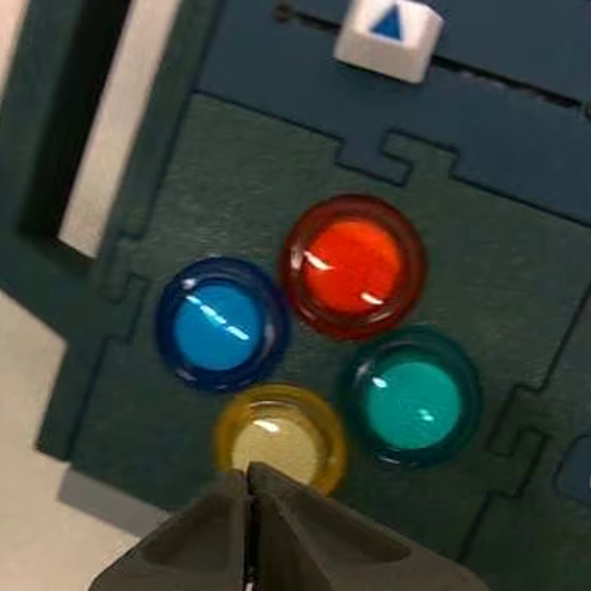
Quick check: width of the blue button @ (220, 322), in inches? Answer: Roughly 1.2 inches.
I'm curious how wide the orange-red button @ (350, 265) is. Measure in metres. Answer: Roughly 0.033 metres.
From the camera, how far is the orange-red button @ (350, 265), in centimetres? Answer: Roughly 14.7 centimetres.
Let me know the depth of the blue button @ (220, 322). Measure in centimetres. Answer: Roughly 15.4 centimetres.
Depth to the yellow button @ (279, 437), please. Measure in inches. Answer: Roughly 6.1 inches.
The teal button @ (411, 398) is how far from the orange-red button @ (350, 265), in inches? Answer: Roughly 1.3 inches.
